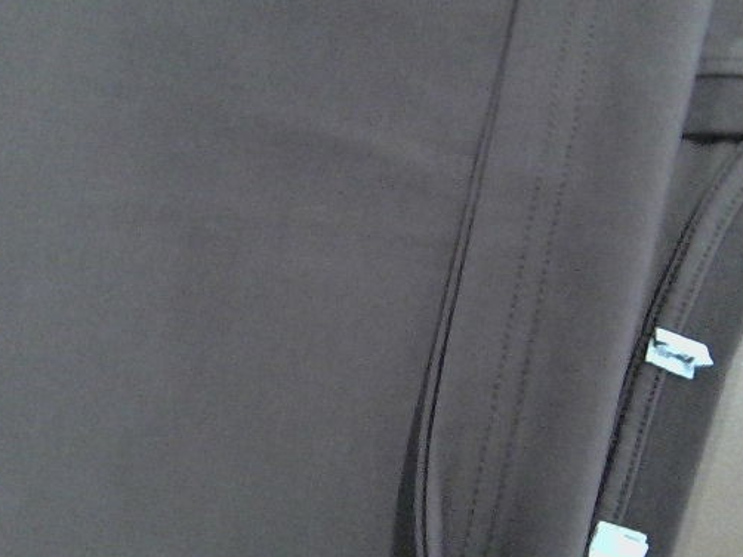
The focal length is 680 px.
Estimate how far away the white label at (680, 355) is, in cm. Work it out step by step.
Physical size ≈ 1.5 cm
Opposite edges: (649, 343), (705, 365)
Size in the image = sqrt((705 - 649)^2 + (365 - 343)^2) = 60 px
Distance = focal length * physical size / size in the image = 680 * 1.5 / 60 = 17.0 cm
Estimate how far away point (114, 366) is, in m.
0.181
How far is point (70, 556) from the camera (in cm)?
17.6
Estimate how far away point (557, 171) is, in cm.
17.9
